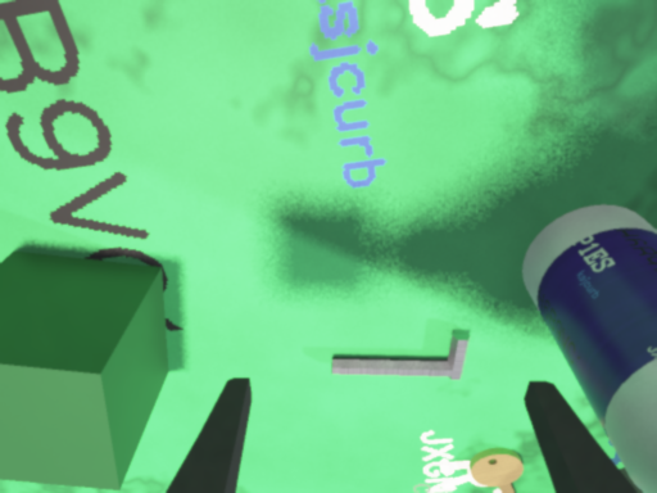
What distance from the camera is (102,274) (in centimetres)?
16.4

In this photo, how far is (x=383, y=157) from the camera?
0.488 ft

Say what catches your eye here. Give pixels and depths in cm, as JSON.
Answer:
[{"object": "hex key", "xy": [408, 365], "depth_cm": 18.6}, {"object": "block", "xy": [77, 367], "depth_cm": 12.9}]

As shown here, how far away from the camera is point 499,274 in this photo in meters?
0.169

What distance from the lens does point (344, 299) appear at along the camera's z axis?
6.95 inches

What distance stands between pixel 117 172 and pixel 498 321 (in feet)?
0.459

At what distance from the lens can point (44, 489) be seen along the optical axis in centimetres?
24.0

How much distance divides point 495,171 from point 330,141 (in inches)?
2.02

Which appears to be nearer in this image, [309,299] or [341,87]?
[341,87]

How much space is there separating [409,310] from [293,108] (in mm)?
83

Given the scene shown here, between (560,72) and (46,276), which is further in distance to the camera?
(46,276)

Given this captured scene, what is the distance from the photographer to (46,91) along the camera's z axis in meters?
0.141

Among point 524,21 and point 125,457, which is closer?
point 524,21

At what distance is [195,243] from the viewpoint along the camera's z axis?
0.544ft

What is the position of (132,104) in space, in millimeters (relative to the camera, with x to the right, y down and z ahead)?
(-56, -41, 142)

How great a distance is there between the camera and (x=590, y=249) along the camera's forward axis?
0.139 metres

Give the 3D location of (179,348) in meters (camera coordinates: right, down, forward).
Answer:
(-0.058, 0.039, 0.190)
